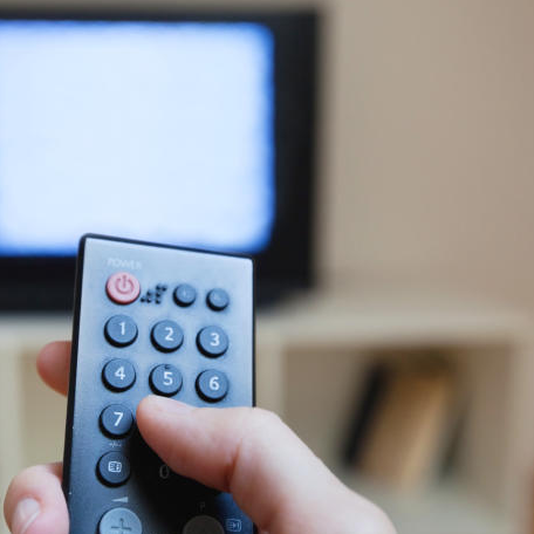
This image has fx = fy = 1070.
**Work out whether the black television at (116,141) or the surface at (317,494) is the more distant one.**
the black television at (116,141)

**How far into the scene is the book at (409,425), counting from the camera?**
1.59 m

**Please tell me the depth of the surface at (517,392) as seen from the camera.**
1.46 m

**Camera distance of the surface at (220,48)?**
1.47 m

